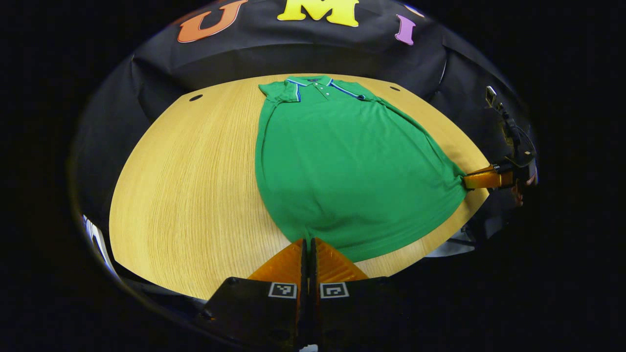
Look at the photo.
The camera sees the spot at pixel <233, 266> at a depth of 12.2 centimetres.
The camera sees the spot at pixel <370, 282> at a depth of 6.4 centimetres.
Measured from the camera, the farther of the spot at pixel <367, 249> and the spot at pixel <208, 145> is the spot at pixel <208, 145>.
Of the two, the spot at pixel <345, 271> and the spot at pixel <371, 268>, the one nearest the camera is the spot at pixel <345, 271>.
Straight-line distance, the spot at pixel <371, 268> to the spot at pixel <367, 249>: 2.6 centimetres.
